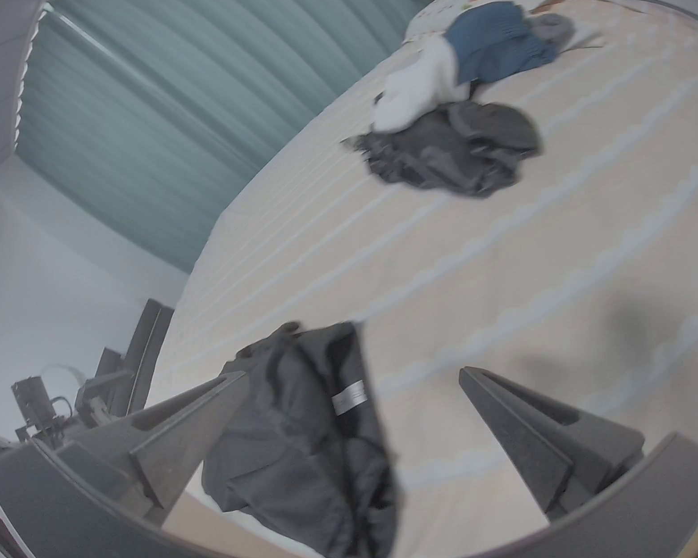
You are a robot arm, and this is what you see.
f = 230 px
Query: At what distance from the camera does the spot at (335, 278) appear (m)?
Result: 0.300 m.
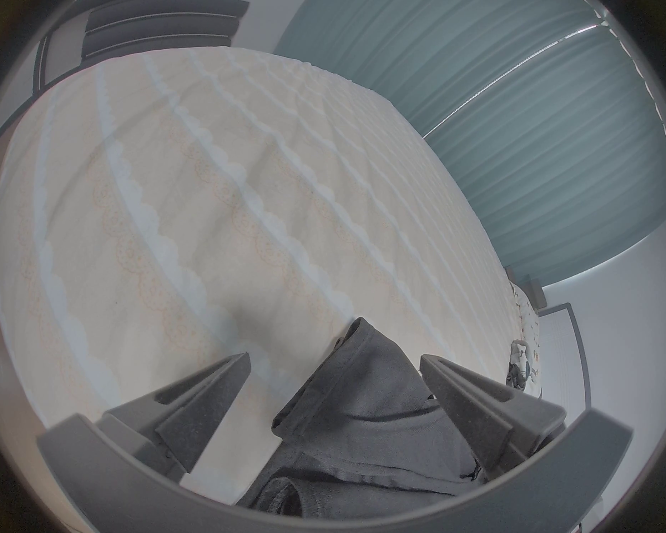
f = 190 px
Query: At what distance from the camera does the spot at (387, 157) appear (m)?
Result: 0.343 m.
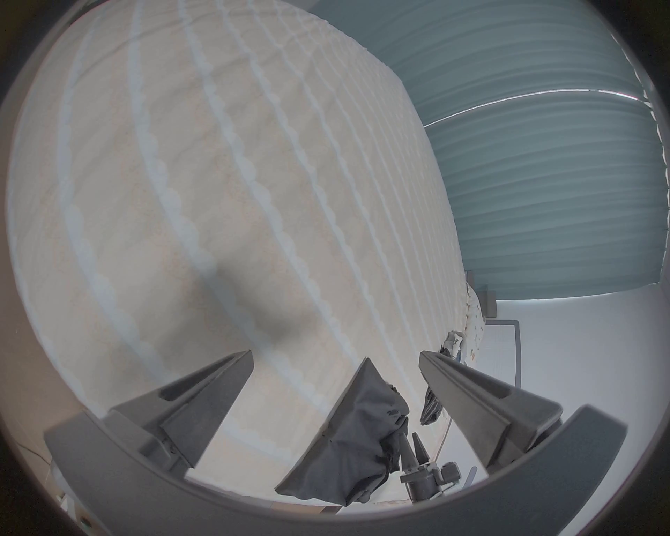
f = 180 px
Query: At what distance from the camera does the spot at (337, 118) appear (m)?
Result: 0.252 m.
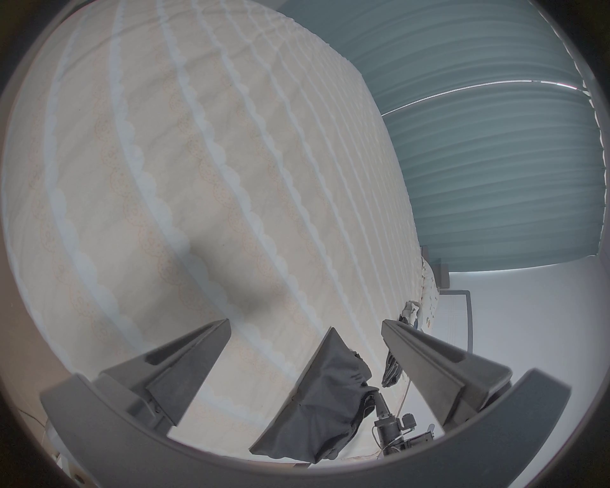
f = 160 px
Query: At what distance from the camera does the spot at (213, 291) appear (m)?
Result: 0.135 m.
